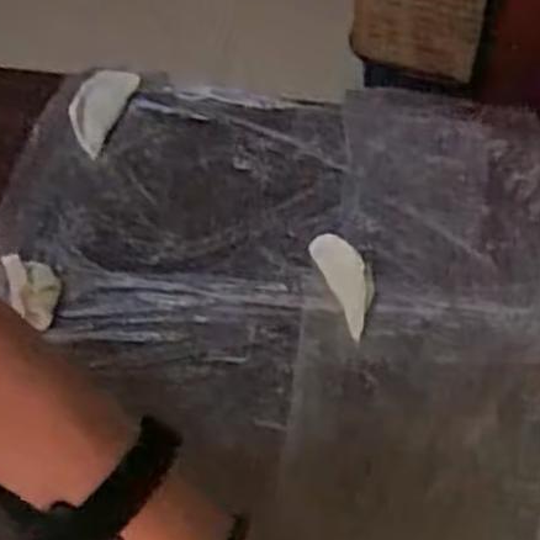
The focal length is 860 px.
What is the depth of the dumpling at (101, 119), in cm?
64.7
